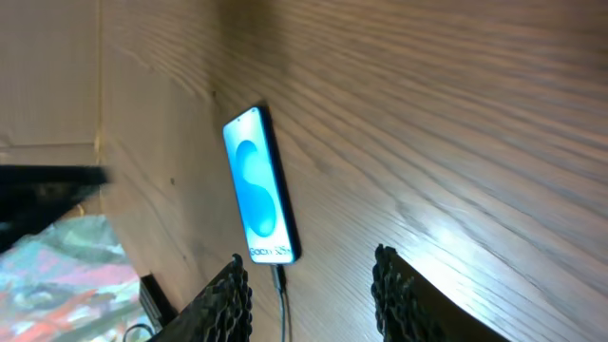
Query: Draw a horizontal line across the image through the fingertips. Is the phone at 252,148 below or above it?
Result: above
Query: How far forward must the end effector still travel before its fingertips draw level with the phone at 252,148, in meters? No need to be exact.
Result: 0.22 m
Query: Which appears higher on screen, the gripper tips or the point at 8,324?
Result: the gripper tips
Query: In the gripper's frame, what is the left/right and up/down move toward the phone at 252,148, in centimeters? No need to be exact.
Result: 5 cm left / 4 cm down
